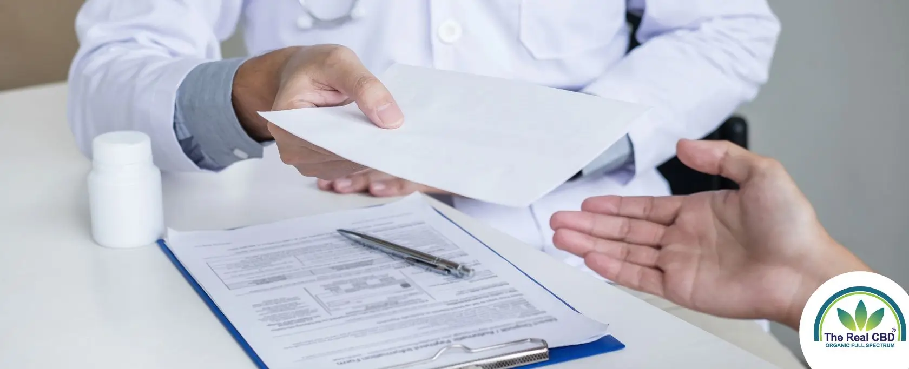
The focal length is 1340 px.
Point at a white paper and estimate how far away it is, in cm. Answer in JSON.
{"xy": [473, 132], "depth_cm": 91.4}
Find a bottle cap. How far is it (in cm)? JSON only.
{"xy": [122, 148], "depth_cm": 102.7}
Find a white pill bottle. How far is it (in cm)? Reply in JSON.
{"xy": [124, 190], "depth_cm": 103.9}
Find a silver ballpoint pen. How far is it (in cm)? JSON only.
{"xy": [410, 255], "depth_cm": 101.2}
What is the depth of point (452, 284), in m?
0.977
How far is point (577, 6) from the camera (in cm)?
136.2
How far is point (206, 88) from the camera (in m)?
1.169
